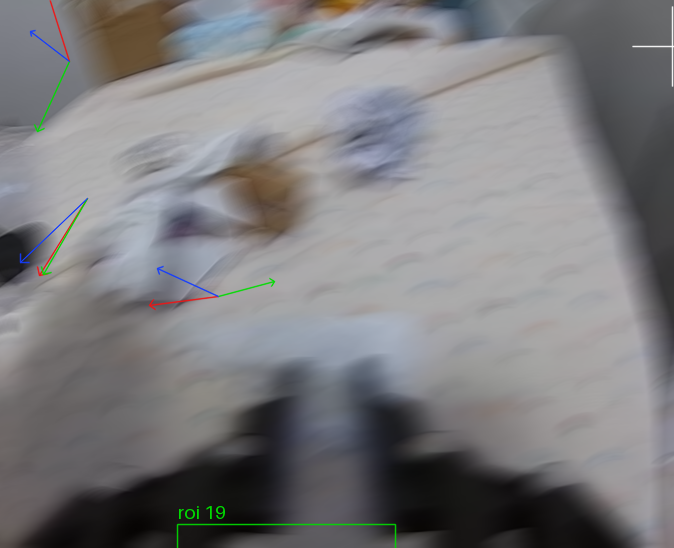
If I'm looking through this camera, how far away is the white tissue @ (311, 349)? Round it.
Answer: 6 inches
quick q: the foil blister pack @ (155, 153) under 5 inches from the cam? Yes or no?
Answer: No
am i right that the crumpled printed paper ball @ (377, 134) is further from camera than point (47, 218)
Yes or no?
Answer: No
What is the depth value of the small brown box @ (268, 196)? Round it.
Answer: 9 inches
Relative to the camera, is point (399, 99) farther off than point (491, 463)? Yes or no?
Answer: Yes
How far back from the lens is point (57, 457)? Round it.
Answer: 6 inches
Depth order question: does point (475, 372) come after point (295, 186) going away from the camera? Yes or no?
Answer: No
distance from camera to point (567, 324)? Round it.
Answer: 7 inches
